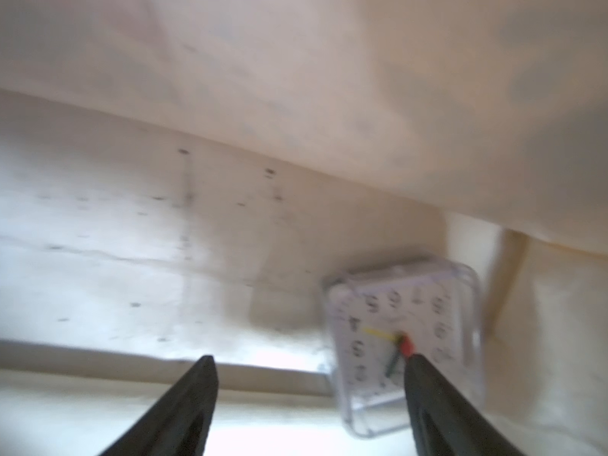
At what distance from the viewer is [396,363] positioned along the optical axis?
12.0 centimetres

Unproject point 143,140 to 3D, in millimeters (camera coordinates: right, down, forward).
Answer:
(-71, -37, 115)

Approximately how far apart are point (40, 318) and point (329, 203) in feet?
0.439

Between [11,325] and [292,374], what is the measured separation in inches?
4.84

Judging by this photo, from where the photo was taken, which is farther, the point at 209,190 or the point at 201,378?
the point at 209,190

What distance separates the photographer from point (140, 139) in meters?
0.115

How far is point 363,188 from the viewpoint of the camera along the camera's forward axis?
0.119 m

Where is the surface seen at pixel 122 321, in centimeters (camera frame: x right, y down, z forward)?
(-8.1, 3.9, 11.6)

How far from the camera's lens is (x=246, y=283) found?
0.119m

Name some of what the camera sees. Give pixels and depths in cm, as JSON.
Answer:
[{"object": "alarm clock", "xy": [382, 315], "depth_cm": 11.8}]

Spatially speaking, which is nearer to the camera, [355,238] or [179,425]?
[179,425]

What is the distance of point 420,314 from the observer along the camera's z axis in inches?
4.68

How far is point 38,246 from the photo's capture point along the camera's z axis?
111mm

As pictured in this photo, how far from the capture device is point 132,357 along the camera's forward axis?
11.7cm

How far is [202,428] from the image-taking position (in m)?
0.085

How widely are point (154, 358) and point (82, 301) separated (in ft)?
0.128

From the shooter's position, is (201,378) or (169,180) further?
(169,180)

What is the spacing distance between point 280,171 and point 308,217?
0.023 meters
